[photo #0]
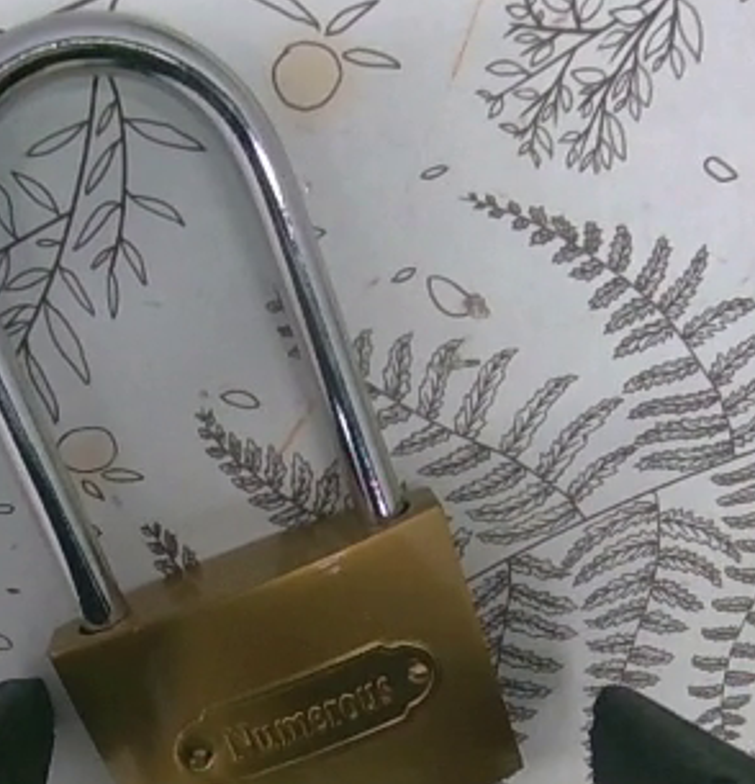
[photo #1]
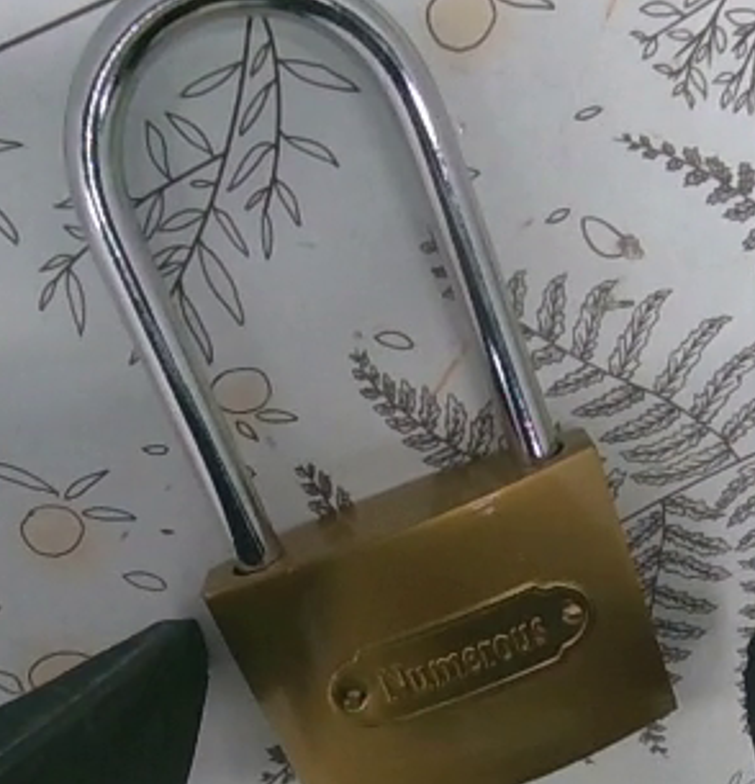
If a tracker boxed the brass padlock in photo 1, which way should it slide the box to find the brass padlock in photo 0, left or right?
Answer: left
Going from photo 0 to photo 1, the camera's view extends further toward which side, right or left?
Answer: left
